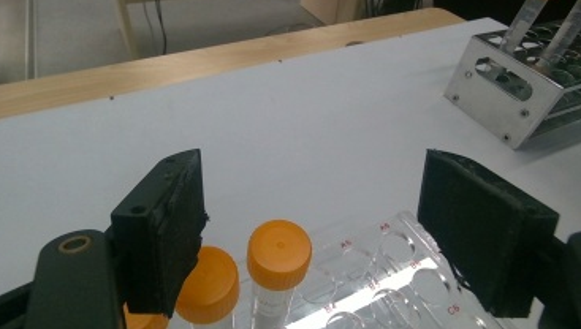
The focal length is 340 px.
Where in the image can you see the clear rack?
[385, 293]

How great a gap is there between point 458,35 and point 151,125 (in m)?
0.469

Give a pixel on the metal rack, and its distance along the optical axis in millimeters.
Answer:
(510, 97), 338 millimeters

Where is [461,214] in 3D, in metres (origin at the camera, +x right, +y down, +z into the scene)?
(0.043, 0.013, 0.088)

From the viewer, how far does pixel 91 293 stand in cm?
5.0

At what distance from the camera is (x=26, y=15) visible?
1894 mm

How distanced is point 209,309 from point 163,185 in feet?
0.142

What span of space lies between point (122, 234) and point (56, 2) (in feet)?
8.659

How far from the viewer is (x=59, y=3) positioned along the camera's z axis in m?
2.042

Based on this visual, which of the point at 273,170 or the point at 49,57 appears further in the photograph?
the point at 49,57

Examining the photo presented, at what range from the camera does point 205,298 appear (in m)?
0.096

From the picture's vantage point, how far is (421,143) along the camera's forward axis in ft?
1.126

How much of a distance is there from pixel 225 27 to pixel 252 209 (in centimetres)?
195.9

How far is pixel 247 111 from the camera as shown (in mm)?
353

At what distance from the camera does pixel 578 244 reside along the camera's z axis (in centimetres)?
6.5

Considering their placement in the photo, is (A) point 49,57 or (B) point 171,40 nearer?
(A) point 49,57

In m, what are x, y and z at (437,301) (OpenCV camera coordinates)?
(0.066, 0.062, 0.156)

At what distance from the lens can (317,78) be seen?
410 mm

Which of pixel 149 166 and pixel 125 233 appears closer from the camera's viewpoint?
pixel 125 233
